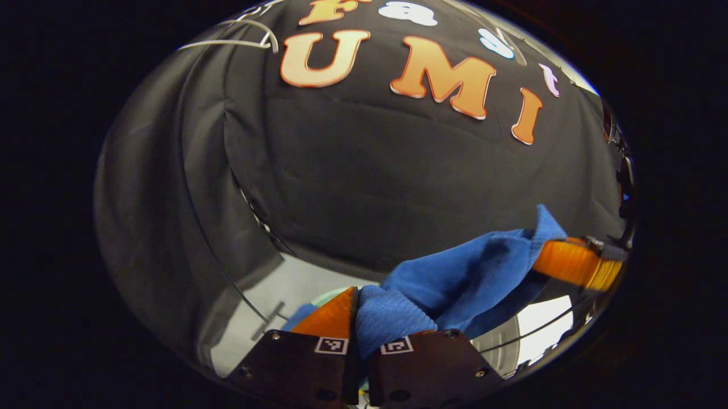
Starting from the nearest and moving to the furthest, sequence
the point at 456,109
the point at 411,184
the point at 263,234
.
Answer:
the point at 456,109 → the point at 411,184 → the point at 263,234

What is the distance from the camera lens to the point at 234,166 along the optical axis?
0.615 m

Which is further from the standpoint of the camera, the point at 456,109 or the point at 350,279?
the point at 350,279

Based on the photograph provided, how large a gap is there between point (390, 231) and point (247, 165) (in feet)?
2.339

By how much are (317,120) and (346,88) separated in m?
0.161

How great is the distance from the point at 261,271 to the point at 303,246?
0.287m

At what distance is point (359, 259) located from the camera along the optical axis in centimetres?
90.1

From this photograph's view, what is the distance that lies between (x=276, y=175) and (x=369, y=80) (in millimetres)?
550

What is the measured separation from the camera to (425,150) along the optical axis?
22.37 inches

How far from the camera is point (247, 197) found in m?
0.706

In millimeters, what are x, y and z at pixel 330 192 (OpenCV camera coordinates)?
(-129, -65, 701)

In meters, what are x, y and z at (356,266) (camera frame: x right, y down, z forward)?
(-0.037, 0.360, 0.924)

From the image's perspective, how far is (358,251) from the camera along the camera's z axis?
864mm

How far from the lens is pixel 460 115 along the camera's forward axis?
477 millimetres

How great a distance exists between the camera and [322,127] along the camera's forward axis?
567 mm

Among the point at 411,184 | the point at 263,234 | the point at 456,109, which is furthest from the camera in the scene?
the point at 263,234

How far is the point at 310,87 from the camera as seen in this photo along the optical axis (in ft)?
1.587

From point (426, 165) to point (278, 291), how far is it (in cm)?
93.4

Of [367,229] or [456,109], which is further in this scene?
[367,229]

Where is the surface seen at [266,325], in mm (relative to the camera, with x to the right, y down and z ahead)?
(-462, 642, 596)

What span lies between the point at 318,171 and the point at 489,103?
2.344 ft

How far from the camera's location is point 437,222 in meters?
0.725
